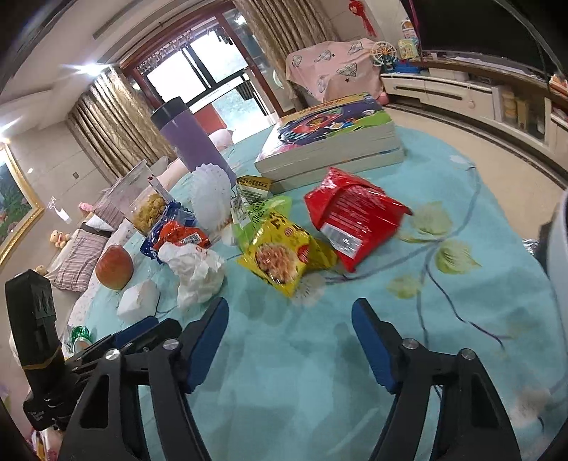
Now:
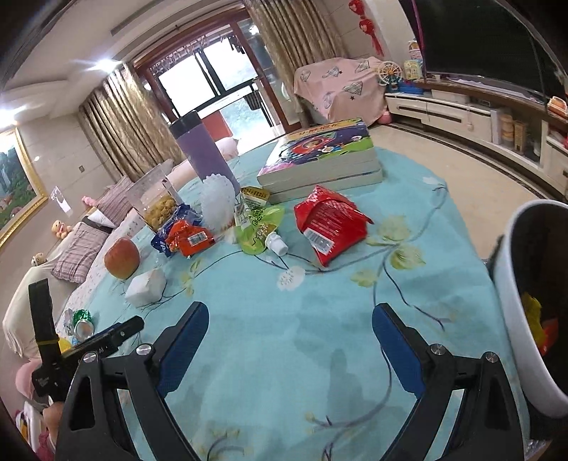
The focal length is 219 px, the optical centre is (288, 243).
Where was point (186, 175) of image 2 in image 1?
[180, 170]
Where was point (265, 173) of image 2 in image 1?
[263, 158]
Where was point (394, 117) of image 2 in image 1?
[392, 97]
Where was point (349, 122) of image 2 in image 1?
[356, 97]
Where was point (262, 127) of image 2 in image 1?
[257, 116]
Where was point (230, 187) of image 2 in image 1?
[224, 178]
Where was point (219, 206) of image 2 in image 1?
[213, 201]
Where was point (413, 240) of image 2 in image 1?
[458, 234]
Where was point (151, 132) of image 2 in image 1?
[143, 130]
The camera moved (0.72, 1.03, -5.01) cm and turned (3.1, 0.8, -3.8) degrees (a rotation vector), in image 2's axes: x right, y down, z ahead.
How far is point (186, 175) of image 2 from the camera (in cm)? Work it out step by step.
Same point in image 1: (180, 170)
Lens distortion: too large to triangulate
Depth by eye ~ 170.5 cm
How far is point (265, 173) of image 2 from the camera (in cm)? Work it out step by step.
Same point in image 1: (263, 158)
Lens distortion: too large to triangulate
Depth by eye ~ 30.7 cm
